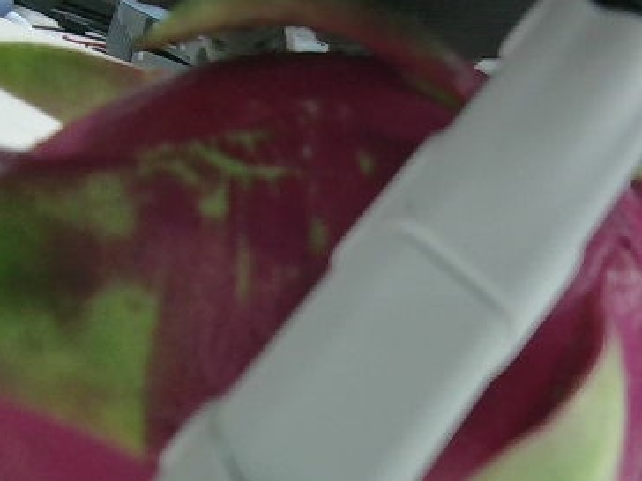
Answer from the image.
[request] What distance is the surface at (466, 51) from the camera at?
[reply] It's about 10.5 centimeters away.
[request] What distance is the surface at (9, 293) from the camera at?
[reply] It's about 8.5 centimeters away.
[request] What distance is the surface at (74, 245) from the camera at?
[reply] It's about 8.5 centimeters away.
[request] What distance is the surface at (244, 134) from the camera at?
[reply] It's about 8.5 centimeters away.
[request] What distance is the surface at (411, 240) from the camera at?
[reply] It's about 6.8 centimeters away.
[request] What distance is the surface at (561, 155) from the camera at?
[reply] It's about 6.8 centimeters away.
